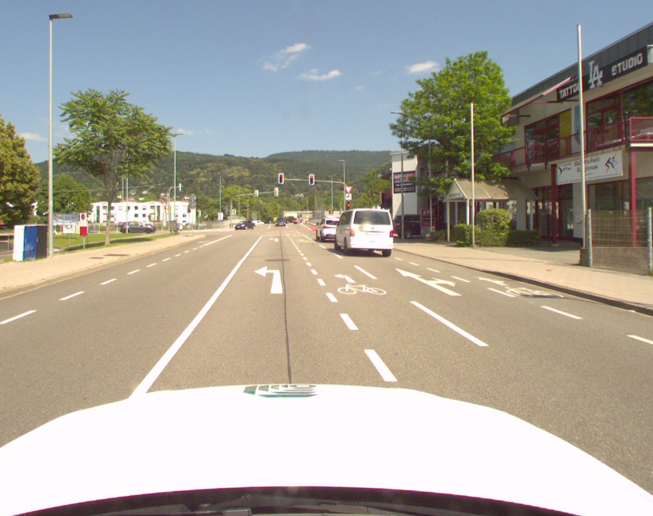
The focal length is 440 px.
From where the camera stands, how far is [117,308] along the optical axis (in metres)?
7.43

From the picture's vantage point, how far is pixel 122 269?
13.3 metres

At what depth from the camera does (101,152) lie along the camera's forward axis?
2151 cm

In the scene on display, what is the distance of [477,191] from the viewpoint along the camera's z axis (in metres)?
24.3

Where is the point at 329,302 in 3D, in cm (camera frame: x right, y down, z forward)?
(-1, 76, 815)

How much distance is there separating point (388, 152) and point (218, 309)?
38.3m

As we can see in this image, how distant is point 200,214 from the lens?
2628 inches

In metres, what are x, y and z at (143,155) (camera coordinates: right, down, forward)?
(-10.49, -5.71, 23.80)

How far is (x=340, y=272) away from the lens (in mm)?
12531

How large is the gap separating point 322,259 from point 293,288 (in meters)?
6.58

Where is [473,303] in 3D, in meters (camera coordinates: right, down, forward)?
(2.56, 0.77, 8.45)

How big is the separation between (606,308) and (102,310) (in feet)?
28.6

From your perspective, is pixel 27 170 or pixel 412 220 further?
pixel 27 170

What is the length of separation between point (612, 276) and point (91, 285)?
12.6 metres

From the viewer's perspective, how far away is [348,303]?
803cm

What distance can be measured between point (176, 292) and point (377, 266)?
7.02 m

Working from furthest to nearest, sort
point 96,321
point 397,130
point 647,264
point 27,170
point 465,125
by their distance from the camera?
point 27,170, point 397,130, point 465,125, point 647,264, point 96,321

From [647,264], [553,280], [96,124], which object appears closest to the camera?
[553,280]

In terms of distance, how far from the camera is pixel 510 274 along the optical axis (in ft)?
42.2

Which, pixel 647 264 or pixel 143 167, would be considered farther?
pixel 143 167

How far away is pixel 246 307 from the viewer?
7.56 meters

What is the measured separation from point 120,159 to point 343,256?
1426 cm

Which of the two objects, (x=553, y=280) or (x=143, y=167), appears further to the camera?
(x=143, y=167)
